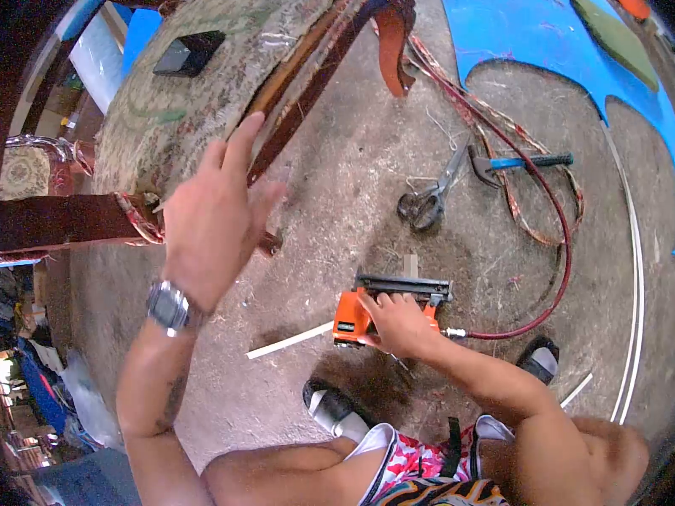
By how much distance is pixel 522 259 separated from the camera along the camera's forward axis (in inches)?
17.44

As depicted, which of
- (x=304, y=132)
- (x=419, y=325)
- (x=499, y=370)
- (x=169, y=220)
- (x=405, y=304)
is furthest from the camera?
(x=304, y=132)

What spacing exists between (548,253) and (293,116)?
0.553 m

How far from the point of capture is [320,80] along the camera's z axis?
0.250m

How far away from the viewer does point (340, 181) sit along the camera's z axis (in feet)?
1.889

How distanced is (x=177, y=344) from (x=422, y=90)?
0.683 m

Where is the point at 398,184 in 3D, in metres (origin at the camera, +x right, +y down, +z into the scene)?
(0.131, -0.148, 0.533)

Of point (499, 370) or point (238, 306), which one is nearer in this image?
point (499, 370)

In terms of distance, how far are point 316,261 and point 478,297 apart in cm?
36.2

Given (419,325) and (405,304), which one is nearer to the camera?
(419,325)

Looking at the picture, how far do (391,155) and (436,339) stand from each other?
39.7cm

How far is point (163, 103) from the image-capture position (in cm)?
25.5

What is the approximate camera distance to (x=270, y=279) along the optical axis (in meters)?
0.624

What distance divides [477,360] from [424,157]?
1.385 ft

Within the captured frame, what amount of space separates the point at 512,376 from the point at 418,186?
0.407 meters

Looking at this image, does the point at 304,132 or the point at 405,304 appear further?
the point at 304,132

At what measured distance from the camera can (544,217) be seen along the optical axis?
432 mm

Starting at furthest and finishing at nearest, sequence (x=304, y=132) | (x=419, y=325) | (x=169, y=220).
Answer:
(x=304, y=132) → (x=419, y=325) → (x=169, y=220)

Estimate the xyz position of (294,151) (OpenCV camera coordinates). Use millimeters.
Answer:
(-109, -258, 617)

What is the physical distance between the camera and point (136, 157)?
0.258m

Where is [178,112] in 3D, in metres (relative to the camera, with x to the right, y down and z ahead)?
(-0.198, -0.175, 0.243)

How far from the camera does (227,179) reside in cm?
16.1

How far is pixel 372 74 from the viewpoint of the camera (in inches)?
22.43
